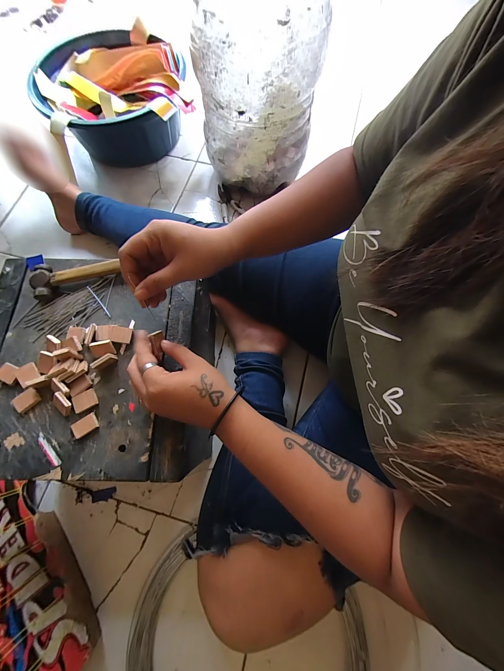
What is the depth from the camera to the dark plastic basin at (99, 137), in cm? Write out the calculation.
Edge pixels: (62, 41), (140, 167)
True size across the line of sight ≈ 38.3 cm
Size in pixels = √((140 - 62)² + (167 - 41)²) = 148 px
Focal length ≈ 250 px
Depth = focal length · true size / size in pixels = 250 · 38.3 / 148 = 64.7 cm
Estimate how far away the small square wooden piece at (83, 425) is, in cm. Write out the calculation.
Edge pixels: (72, 433), (97, 418)
True size across the line of sight ≈ 3.2 cm
Size in pixels = √((97 - 72)² + (433 - 418)²) = 29 px
Depth = focal length · true size / size in pixels = 250 · 3.2 / 29 = 27.6 cm
